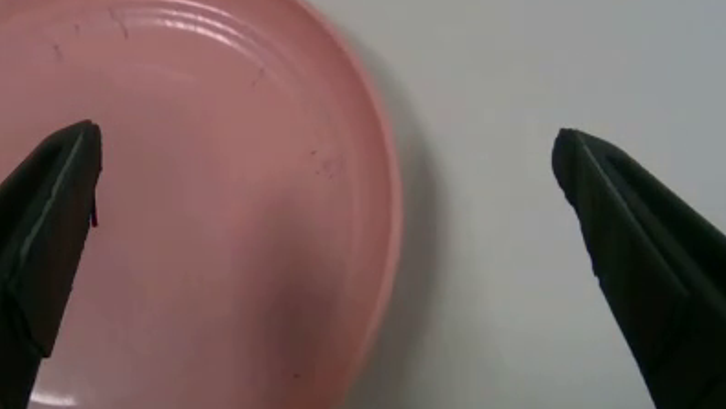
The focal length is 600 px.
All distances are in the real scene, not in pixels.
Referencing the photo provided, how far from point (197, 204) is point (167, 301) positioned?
0.106 feet

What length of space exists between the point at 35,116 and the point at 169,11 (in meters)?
0.059

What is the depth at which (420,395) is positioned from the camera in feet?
0.581

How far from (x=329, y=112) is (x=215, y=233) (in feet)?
0.173

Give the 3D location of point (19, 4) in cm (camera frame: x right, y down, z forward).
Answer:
(-11.8, -6.9, 18.9)

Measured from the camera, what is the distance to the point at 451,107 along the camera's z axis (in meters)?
0.216

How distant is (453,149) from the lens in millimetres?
209

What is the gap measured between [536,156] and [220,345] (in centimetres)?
12.0

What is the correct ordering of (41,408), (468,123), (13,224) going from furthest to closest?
(468,123)
(41,408)
(13,224)

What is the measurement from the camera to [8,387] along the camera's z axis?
76 mm

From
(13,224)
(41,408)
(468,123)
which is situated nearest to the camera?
(13,224)

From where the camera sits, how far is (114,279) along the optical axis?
7.18 inches

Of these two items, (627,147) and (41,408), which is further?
(627,147)

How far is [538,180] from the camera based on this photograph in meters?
0.206

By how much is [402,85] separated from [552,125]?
0.054 metres

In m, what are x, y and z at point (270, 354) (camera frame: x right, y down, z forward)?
(-0.026, 0.042, 0.170)

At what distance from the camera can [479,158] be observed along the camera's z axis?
0.683 feet

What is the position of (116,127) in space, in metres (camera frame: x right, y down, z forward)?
(-0.085, -0.026, 0.196)

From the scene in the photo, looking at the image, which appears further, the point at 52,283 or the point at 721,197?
the point at 721,197

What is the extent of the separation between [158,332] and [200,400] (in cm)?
2.5

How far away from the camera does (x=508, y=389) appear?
7.07 inches

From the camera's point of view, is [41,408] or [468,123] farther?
[468,123]

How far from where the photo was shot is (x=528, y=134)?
21.3cm
